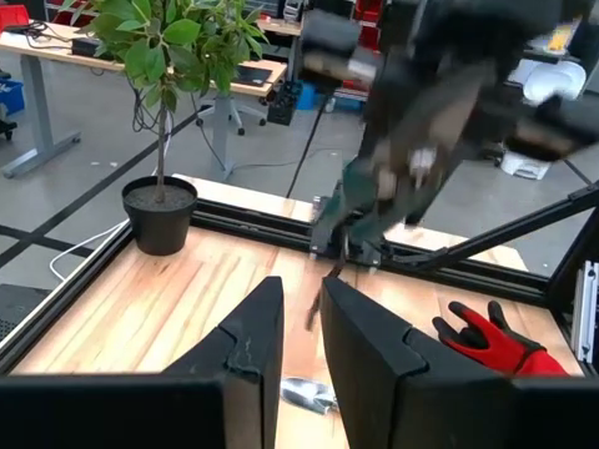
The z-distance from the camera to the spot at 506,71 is 9.3in.
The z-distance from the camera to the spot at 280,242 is 29.2in.
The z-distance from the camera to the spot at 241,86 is 76.1in.
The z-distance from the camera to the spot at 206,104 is 146.4in.
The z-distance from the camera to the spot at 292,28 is 164.4in.
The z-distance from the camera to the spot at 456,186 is 131.4in.
